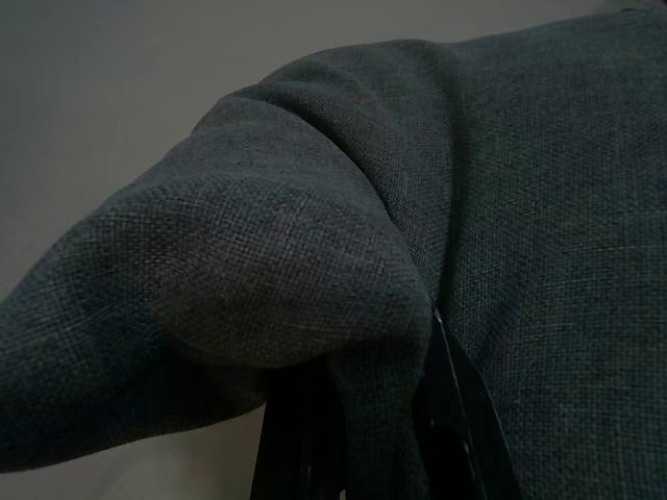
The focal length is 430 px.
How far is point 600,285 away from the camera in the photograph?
8.2cm

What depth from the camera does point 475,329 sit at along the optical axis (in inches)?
3.41

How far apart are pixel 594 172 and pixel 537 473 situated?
6.3cm

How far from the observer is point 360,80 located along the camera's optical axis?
0.386ft

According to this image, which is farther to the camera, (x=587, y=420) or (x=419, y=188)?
(x=419, y=188)

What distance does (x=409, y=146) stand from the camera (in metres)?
0.105

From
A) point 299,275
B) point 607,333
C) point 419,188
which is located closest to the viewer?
point 299,275

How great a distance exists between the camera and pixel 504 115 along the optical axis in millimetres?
109

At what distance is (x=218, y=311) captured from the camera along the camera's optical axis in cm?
5.7

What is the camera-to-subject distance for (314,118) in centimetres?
10.6

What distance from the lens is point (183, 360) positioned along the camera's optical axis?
0.228 feet

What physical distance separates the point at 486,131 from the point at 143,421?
98 mm

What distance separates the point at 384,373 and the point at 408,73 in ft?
0.304

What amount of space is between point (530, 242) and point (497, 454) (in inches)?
1.83

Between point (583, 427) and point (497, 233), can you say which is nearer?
point (583, 427)

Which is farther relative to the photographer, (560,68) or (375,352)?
(560,68)

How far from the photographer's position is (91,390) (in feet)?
0.197

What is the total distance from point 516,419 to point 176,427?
6.1 cm

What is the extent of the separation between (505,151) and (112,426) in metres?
0.099

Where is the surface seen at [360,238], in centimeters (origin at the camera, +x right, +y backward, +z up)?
(0.3, -6.0, 0.1)

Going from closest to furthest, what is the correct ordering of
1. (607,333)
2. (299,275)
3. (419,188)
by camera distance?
(299,275) < (607,333) < (419,188)

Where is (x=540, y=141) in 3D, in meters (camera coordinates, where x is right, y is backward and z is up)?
(0.048, -0.102, 0.025)

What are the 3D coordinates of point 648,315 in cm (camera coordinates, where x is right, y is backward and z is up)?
(5.4, -7.5, -1.2)
